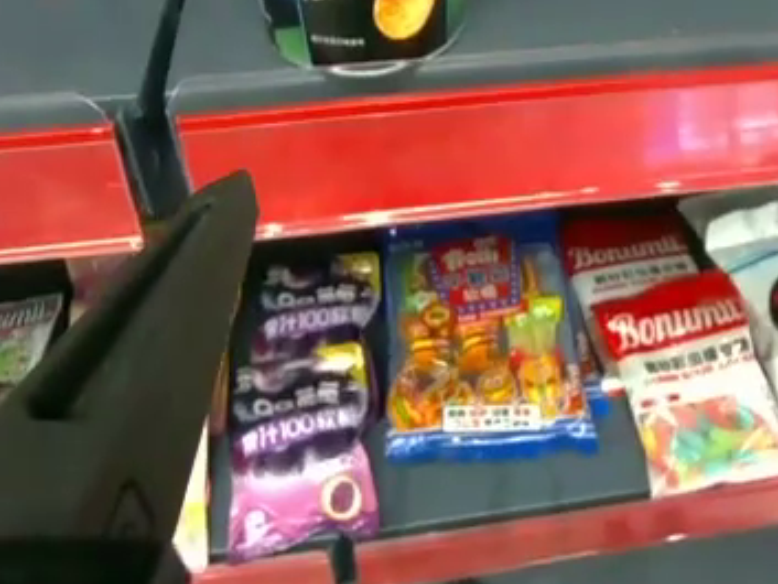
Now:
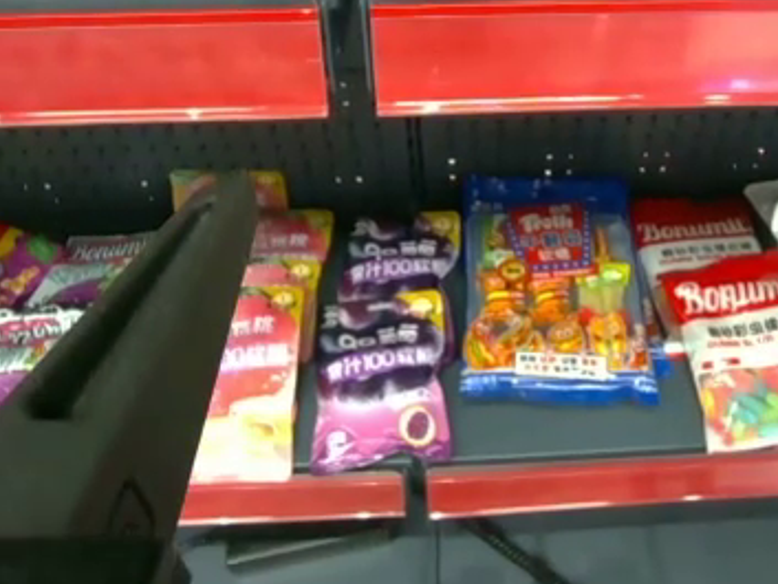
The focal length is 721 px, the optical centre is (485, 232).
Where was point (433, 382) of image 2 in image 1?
[356, 447]
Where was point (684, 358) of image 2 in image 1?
[623, 395]
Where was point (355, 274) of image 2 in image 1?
[269, 329]
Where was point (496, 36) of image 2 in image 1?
[337, 143]
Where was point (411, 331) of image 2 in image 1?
[331, 390]
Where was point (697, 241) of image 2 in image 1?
[631, 264]
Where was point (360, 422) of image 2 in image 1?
[279, 499]
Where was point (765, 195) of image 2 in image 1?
[699, 209]
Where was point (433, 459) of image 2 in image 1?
[360, 533]
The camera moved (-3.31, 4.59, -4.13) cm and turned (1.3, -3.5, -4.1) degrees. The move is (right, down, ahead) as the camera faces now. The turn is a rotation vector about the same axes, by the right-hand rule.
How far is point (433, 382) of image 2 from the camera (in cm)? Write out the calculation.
In image 1: (356, 447)
Lens distortion: small
With the camera's turn undone = (356, 447) rotated by (-1.3, 3.5, 4.1) degrees = (385, 455)
Parallax in y = 455 - 382 = 73 px
Pixels from centre = 455 - 232 = 223 px
Depth = (focal length * move down - pixels from centre * move ahead) / parallax = (721 * 4.59 - 223 * (-4.13)) / 73 = (3309.39 - (-920.99)) / 73 = 4230.38 / 73 = 58.0 cm
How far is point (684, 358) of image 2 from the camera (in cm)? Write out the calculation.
In image 1: (623, 395)
Lens distortion: small
With the camera's turn undone = (623, 395) rotated by (-1.3, 3.5, 4.1) degrees = (657, 426)
Parallax in y = 426 - 358 = 68 px
Pixels from centre = 426 - 232 = 194 px
Depth = (focal length * move down - pixels from centre * move ahead) / parallax = (721 * 4.59 - 194 * (-4.13)) / 68 = (3309.39 - (-801.22)) / 68 = 4110.61 / 68 = 60.5 cm
